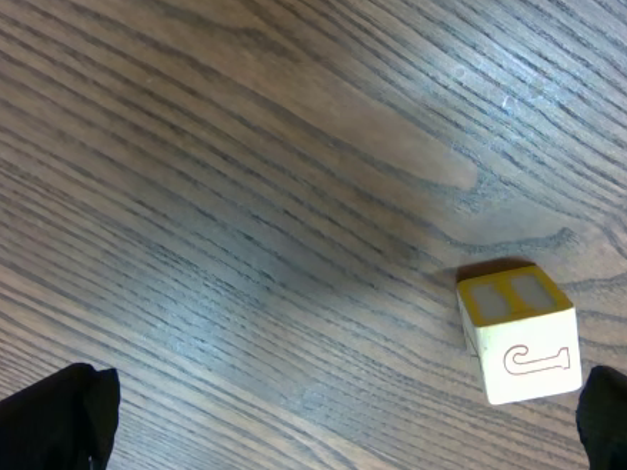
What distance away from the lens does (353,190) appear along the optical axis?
0.512ft

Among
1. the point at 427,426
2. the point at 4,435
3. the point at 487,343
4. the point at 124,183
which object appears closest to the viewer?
the point at 4,435

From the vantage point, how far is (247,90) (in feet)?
0.48

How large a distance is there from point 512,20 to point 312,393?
15.1 centimetres

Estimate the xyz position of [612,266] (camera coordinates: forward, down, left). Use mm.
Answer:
(159, 11, -105)

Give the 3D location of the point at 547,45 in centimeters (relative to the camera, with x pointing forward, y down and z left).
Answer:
(13.5, -5.7, -7.0)

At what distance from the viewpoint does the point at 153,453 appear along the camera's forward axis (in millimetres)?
207

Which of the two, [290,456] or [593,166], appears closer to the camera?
[593,166]

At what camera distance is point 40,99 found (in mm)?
153

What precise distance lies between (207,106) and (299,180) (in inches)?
1.49

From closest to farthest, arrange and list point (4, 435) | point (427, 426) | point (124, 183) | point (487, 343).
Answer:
point (4, 435) → point (487, 343) → point (124, 183) → point (427, 426)

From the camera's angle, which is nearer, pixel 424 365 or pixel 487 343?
pixel 487 343

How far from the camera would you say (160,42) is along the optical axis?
0.471ft

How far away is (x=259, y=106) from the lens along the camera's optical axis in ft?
0.49

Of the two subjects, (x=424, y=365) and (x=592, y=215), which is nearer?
(x=592, y=215)

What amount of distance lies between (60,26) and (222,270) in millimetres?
94

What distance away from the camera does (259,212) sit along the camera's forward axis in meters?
0.16

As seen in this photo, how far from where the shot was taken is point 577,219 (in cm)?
15.3

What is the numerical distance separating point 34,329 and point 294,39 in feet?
0.49

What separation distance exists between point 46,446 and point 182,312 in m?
0.10

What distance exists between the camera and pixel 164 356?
187 mm

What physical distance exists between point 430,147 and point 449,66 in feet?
0.08

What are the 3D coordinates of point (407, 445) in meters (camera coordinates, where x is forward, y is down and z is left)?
(0.195, 0.089, -0.040)
